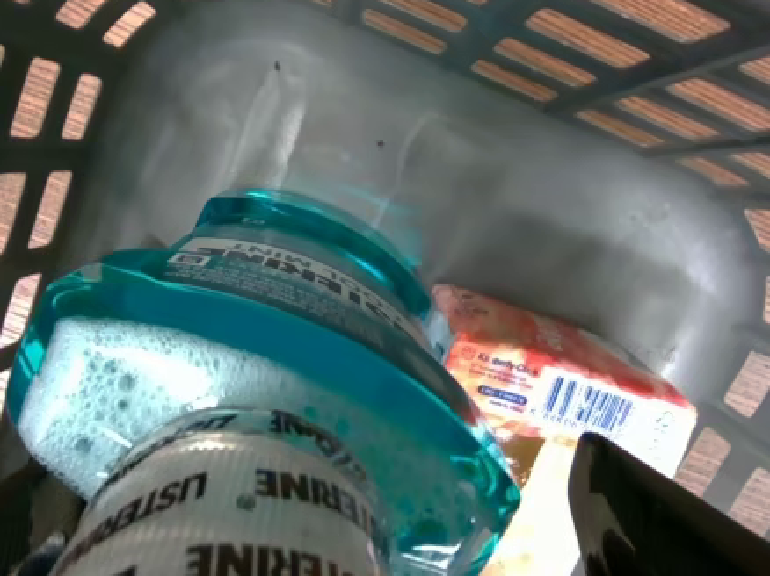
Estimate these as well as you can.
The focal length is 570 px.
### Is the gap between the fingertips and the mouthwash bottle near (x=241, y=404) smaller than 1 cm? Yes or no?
No

